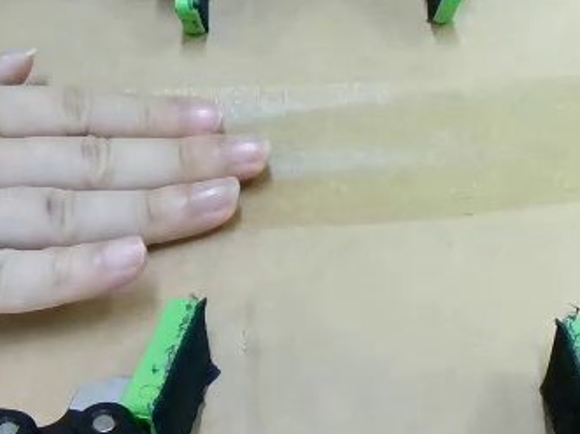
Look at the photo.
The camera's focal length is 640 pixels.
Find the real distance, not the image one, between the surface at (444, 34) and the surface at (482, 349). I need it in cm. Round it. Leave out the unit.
12
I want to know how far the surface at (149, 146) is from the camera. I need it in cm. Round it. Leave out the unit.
18
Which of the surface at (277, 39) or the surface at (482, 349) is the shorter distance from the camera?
surface at (482, 349)
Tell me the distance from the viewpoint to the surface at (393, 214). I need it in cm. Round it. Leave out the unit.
18
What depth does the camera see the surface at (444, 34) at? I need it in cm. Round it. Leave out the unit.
22
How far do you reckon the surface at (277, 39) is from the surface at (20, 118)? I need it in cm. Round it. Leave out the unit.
10
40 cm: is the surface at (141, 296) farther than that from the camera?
No.
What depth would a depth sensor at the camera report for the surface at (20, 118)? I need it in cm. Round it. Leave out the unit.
16
